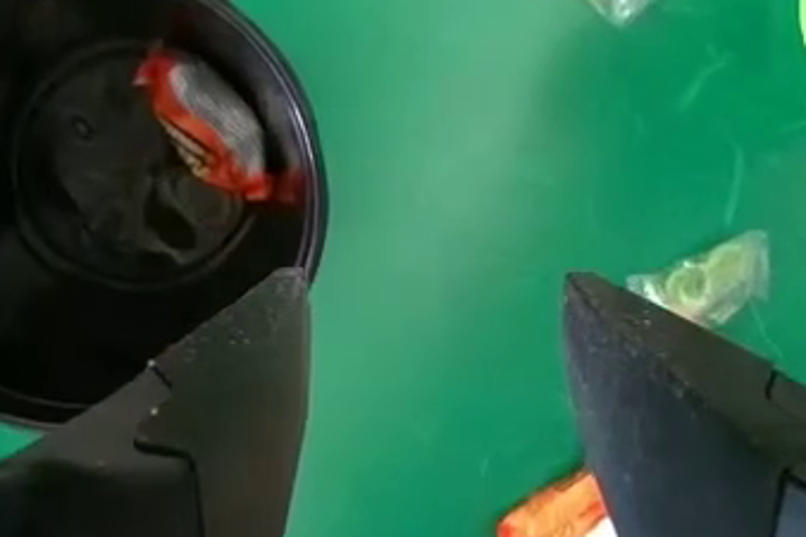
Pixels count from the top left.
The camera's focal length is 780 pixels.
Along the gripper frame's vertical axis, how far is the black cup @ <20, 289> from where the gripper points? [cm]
9.6 down
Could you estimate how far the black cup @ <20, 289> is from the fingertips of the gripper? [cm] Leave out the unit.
25.3
